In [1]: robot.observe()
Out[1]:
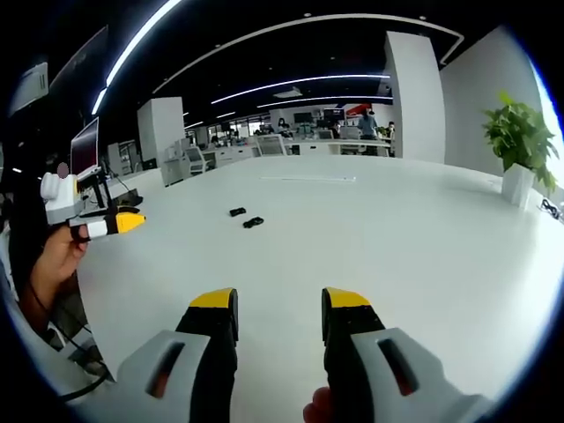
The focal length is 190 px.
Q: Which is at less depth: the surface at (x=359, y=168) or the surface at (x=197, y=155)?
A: surface at (x=359, y=168)
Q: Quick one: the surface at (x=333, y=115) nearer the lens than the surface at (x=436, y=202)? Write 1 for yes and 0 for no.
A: 0
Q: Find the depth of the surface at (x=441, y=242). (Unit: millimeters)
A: 199
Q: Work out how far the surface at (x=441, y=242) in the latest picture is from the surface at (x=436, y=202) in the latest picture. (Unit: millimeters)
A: 219
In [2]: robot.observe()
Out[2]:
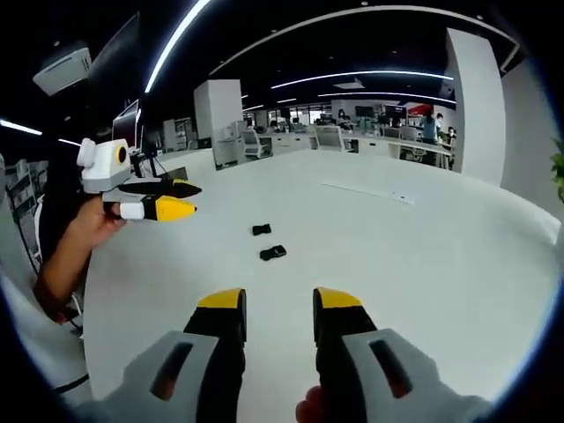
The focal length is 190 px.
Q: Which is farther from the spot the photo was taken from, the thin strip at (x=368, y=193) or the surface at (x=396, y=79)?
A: surface at (x=396, y=79)
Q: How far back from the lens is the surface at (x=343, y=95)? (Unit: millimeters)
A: 4319
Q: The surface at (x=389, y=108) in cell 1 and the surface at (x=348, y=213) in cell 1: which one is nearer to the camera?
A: surface at (x=348, y=213) in cell 1
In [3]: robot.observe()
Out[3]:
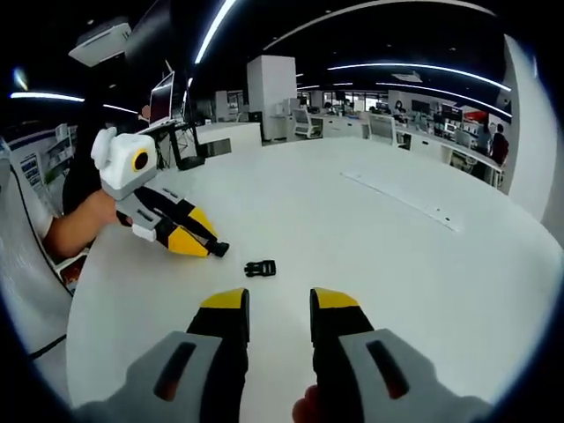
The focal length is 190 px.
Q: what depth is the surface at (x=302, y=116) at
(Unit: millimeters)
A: 3139
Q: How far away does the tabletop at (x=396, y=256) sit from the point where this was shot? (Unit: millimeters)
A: 203
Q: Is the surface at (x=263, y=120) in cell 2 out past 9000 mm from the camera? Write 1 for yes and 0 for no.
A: 0
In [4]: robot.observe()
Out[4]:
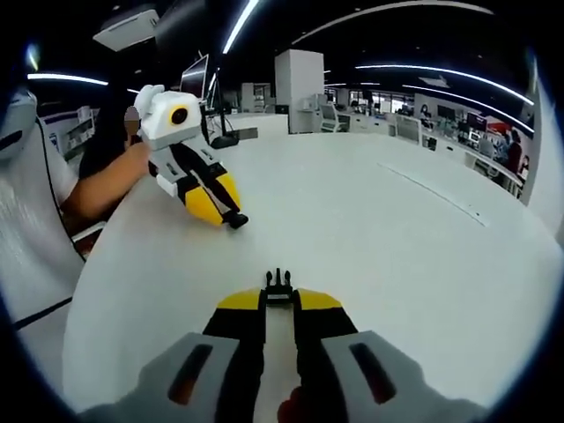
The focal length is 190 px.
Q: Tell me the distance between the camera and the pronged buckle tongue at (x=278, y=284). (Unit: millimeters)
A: 138
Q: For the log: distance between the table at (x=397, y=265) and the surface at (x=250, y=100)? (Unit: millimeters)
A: 6033
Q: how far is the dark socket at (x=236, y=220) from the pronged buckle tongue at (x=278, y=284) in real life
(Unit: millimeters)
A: 83
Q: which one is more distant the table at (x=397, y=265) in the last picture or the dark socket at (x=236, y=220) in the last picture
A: dark socket
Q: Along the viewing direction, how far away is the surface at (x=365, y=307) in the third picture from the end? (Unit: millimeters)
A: 153
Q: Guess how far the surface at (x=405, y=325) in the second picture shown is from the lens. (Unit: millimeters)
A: 123
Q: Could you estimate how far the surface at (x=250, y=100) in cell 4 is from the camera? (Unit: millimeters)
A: 4929
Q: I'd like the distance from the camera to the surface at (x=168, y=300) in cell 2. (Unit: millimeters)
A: 167
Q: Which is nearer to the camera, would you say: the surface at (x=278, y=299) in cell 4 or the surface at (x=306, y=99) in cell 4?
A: surface at (x=278, y=299) in cell 4
